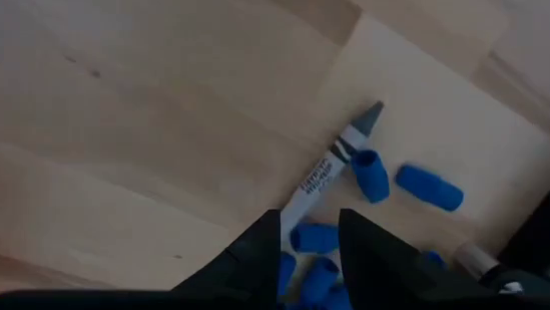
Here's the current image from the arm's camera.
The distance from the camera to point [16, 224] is 11.9 cm.
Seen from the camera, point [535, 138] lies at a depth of 13.2 cm.
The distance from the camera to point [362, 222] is 9.1 cm.
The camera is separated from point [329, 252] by 13.7 cm.
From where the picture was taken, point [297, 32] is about 10.9 cm away.
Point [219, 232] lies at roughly 12.9 cm from the camera.
